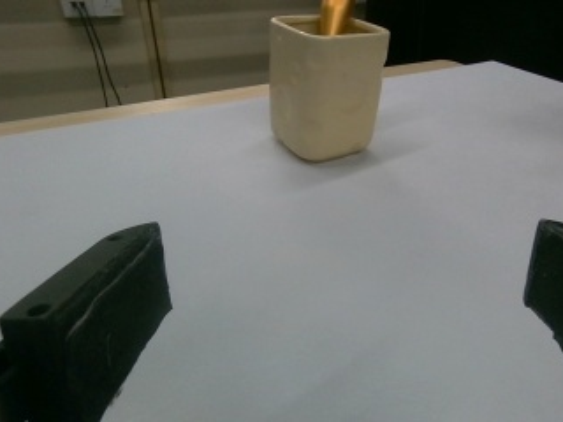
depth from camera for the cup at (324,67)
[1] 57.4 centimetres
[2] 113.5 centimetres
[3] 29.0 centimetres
[3]

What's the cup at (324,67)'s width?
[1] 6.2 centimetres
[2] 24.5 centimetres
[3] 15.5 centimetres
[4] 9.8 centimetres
[4]

